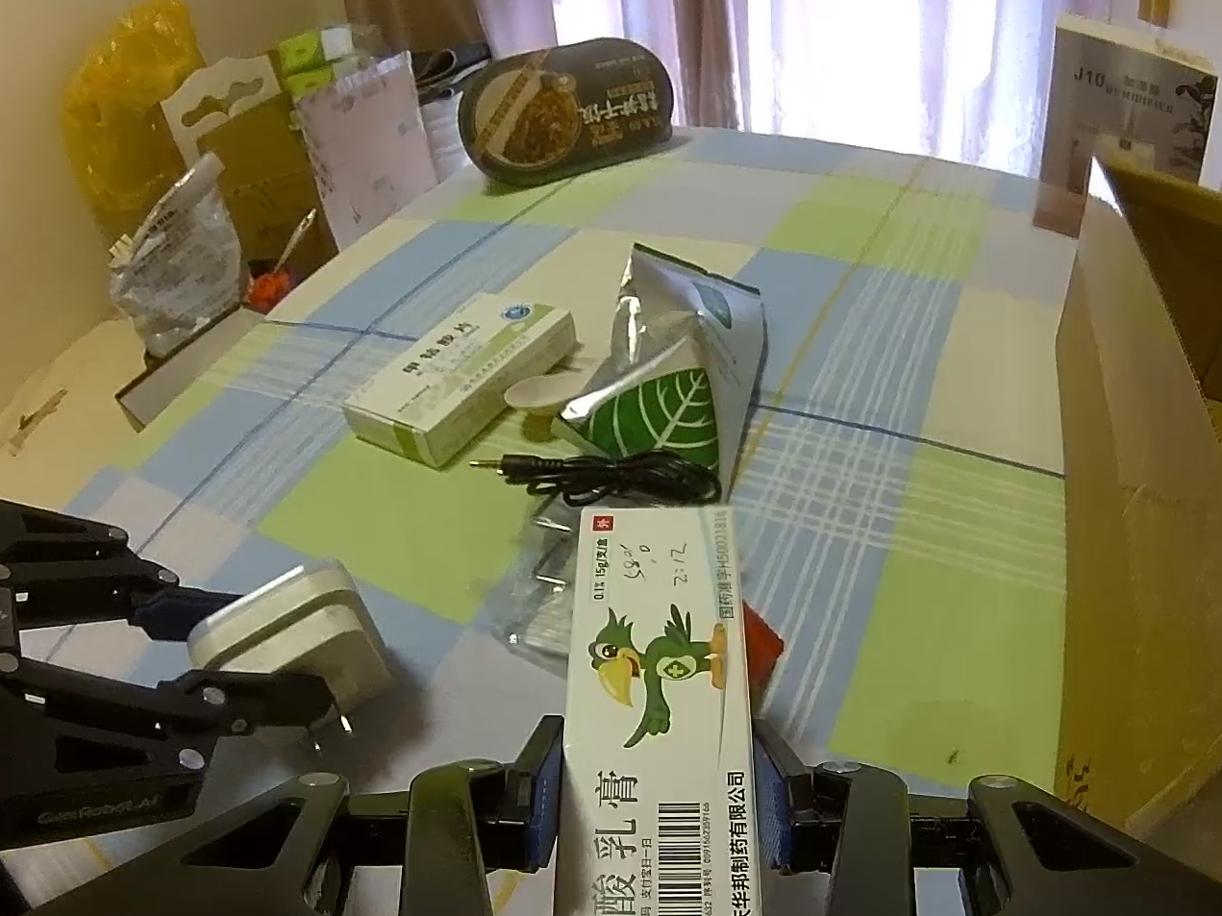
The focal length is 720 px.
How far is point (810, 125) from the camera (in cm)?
129.7
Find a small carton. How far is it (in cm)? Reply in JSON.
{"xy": [660, 850], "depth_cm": 11.9}
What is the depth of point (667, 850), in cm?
11.9
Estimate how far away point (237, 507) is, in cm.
34.4
